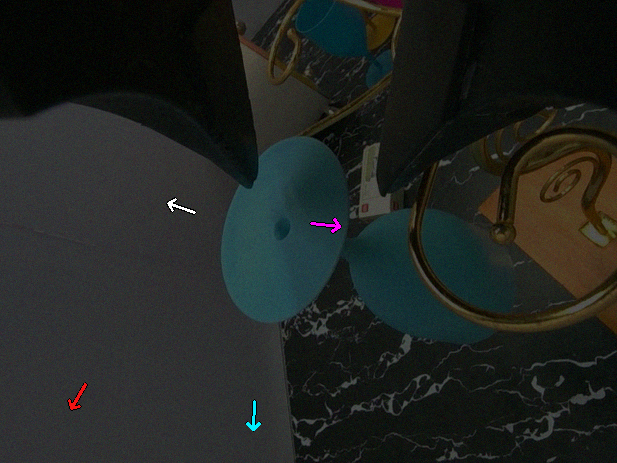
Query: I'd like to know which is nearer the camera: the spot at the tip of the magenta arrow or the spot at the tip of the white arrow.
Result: The spot at the tip of the magenta arrow
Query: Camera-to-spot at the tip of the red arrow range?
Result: 0.426 metres
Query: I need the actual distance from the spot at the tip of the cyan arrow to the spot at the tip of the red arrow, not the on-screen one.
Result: 0.246 metres
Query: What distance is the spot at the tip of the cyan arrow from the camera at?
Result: 0.558 metres
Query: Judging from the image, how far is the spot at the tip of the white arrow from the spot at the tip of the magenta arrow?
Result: 0.597 metres
